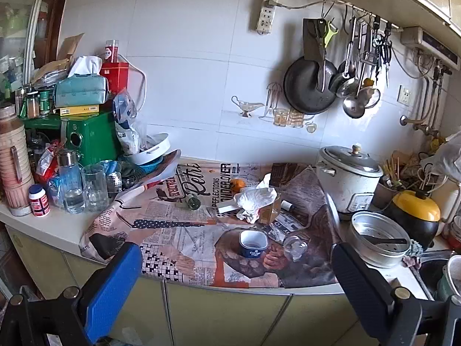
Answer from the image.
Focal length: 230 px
1. Which side of the rice cooker seen at (x=349, y=177), left or right in the camera view, faces away from the small blue-and-white cup seen at (x=252, y=243)?
a. left
b. right
b
2. If the camera pans left, does the green box seen at (x=92, y=141) leave the frame later or earlier than whatever is at the centre right now?
a. earlier
b. later
b
